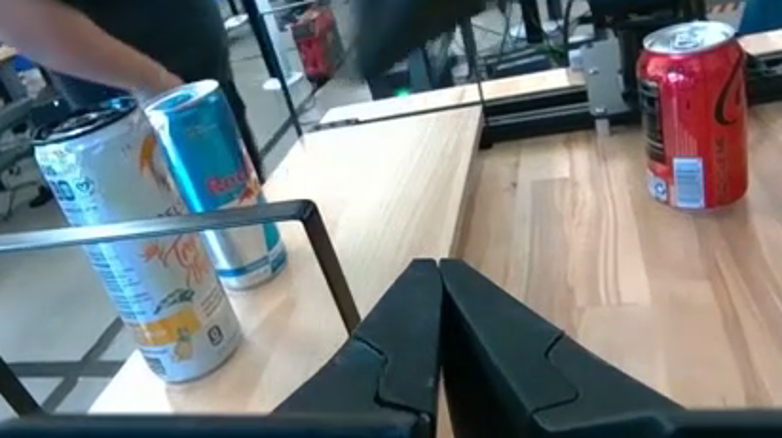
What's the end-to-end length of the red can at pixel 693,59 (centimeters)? 12.5
